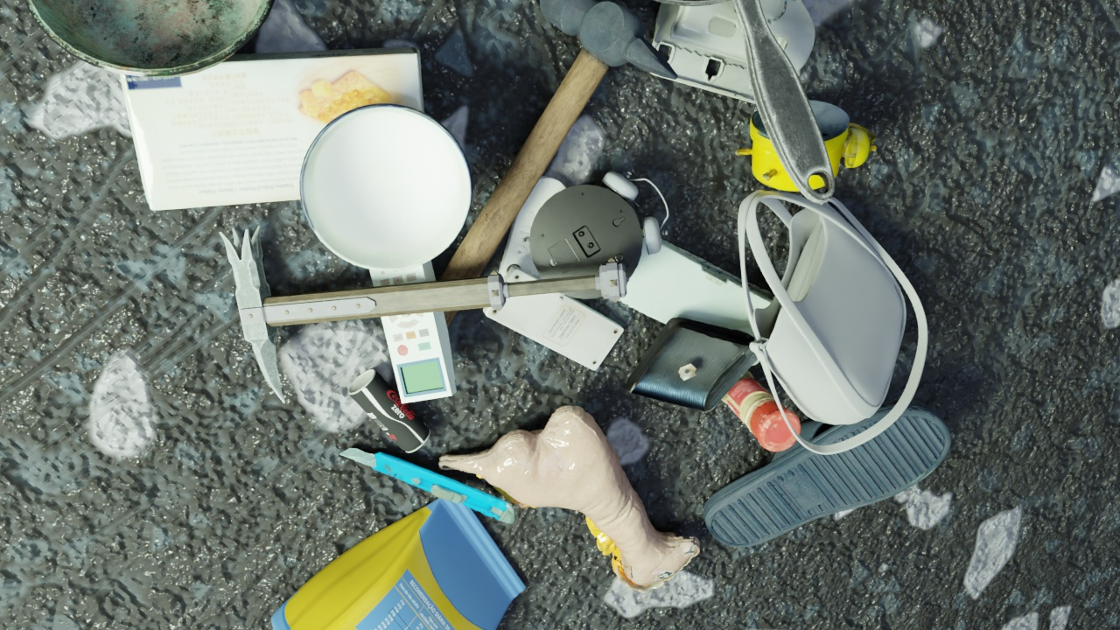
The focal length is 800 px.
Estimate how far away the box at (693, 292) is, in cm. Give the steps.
Endpoints: (633, 273), (750, 333)
Actual span: about 12.4 cm
Span in the image = sqrt((750 - 633)^2 + (333 - 273)^2) = 131 px
Distance from the camera = focal length * actual span / span in the image = 800 * 12.4 / 131 = 75.7 cm
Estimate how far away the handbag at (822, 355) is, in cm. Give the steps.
Endpoints: (754, 192), (866, 443)
Actual span: about 24.5 cm
Span in the image = sqrt((866 - 754)^2 + (443 - 192)^2) = 275 px
Distance from the camera = focal length * actual span / span in the image = 800 * 24.5 / 275 = 71.3 cm
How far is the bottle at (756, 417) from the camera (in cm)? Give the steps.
Endpoints: (733, 385), (793, 445)
Actual span: about 8.1 cm
Span in the image = sqrt((793 - 733)^2 + (445 - 385)^2) = 85 px
Distance from the camera = focal length * actual span / span in the image = 800 * 8.1 / 85 = 76.2 cm
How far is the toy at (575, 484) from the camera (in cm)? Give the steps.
Endpoints: (439, 459), (699, 551)
Actual span: about 27.7 cm
Span in the image = sqrt((699 - 439)^2 + (551 - 459)^2) = 276 px
Distance from the camera = focal length * actual span / span in the image = 800 * 27.7 / 276 = 80.3 cm
